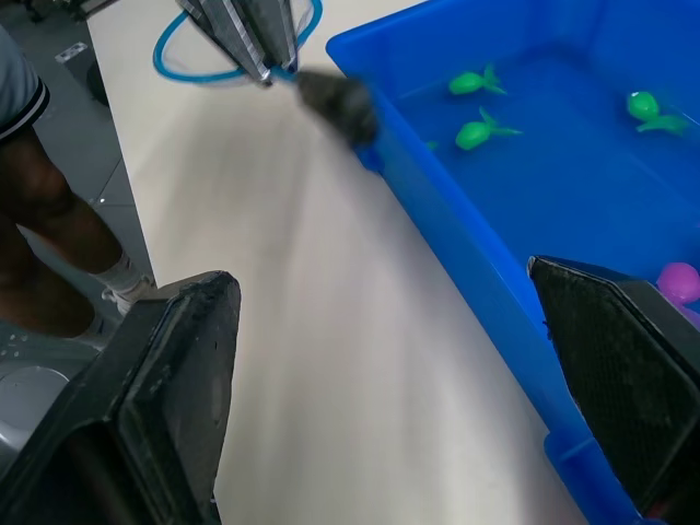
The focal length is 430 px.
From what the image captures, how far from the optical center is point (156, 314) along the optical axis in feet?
0.221

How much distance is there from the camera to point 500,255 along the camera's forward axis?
17.3 centimetres

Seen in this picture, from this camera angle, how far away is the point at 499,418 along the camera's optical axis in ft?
0.690

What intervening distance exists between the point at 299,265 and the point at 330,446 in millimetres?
116

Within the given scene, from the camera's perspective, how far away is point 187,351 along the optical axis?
64 mm

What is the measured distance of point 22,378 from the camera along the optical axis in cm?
33.6

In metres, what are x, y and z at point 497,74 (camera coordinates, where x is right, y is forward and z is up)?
(0.110, 0.321, 0.139)

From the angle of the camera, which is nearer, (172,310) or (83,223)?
(172,310)

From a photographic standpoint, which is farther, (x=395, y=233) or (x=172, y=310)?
(x=395, y=233)

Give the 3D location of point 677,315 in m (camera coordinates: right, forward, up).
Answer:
(0.049, 0.064, -0.009)

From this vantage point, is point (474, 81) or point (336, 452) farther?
point (474, 81)

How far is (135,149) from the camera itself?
1.297 ft

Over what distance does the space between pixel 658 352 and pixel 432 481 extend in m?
0.167

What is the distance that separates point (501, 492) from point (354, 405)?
0.080 meters

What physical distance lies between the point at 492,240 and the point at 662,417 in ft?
0.401

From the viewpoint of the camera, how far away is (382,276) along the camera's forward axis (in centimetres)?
26.7

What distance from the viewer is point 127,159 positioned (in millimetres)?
389

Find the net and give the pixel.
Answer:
[237,51]
